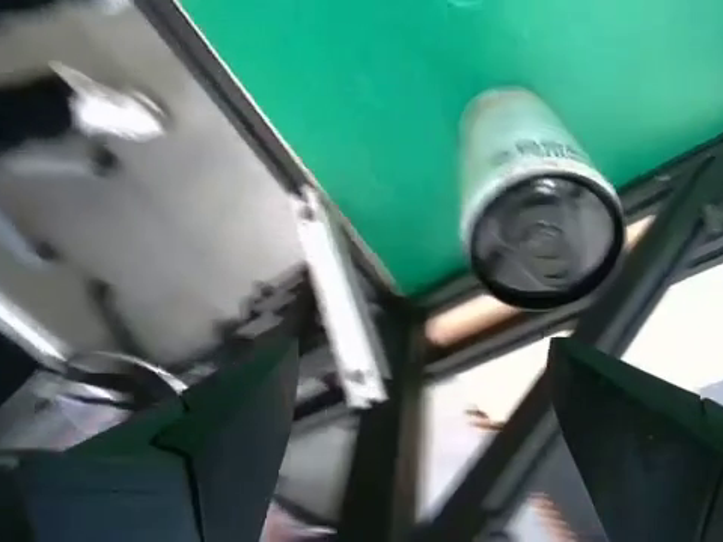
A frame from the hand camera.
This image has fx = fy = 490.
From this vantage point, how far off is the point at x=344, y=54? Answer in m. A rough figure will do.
0.29

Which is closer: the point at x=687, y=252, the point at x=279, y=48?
point at x=687, y=252

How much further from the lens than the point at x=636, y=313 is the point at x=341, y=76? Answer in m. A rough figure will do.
0.08

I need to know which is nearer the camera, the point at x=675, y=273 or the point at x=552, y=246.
point at x=552, y=246

